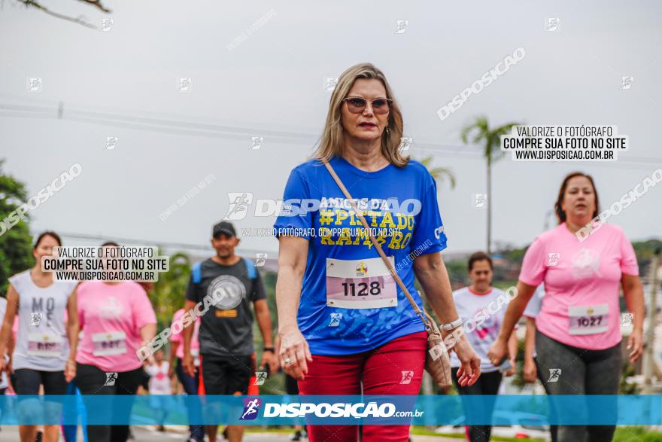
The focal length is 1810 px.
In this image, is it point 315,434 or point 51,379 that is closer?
point 315,434

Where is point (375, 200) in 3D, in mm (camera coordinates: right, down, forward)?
(183, -84, 7517)

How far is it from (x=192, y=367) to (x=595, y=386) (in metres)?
5.49

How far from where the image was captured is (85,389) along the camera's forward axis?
13252 millimetres

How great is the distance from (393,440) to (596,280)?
15.8 feet

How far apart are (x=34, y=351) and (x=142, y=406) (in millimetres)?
4811

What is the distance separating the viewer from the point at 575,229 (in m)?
12.0

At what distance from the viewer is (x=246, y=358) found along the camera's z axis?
14.9m

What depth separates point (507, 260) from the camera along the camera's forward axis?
26.6m

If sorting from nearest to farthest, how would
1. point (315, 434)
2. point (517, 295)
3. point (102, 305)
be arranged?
point (315, 434), point (517, 295), point (102, 305)

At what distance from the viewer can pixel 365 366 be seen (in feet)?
24.2

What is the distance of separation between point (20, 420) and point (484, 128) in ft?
30.8

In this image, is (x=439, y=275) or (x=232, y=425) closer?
(x=439, y=275)

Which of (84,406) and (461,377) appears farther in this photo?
(84,406)

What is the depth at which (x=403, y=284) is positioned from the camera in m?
7.50

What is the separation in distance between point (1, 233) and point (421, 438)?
7.78 metres

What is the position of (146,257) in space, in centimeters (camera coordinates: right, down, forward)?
(-154, 31, 1506)

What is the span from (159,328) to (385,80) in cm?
3972

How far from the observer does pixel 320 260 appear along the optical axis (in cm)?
753

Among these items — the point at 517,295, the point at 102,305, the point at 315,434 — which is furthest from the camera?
the point at 102,305

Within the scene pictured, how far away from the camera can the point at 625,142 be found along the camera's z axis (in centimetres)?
1499

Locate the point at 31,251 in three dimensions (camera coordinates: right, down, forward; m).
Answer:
(-3.10, 0.31, 18.68)

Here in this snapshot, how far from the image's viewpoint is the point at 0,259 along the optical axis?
64.0 feet
